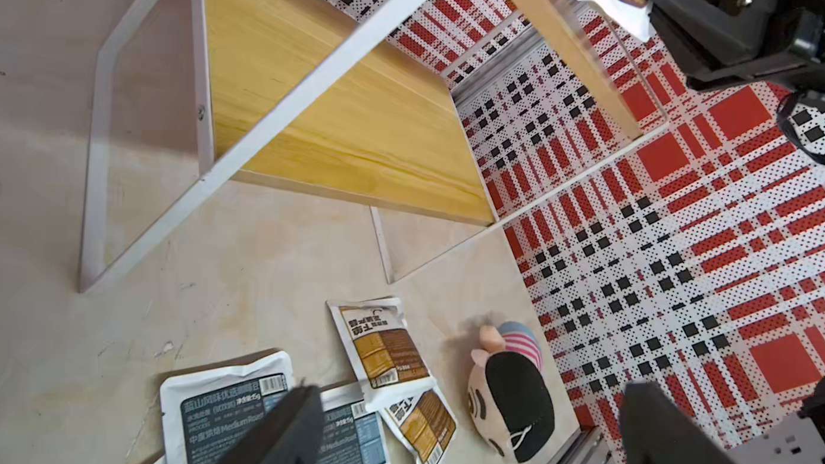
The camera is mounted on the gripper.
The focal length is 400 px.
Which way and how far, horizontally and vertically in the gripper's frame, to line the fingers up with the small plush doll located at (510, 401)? 0.046 m to the right and 0.338 m down.
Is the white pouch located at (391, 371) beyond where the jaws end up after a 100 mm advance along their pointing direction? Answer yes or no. Yes.
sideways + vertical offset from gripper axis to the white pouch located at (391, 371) 0.077 m to the left and 0.244 m down.
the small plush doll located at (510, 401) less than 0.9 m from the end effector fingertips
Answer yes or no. Yes.
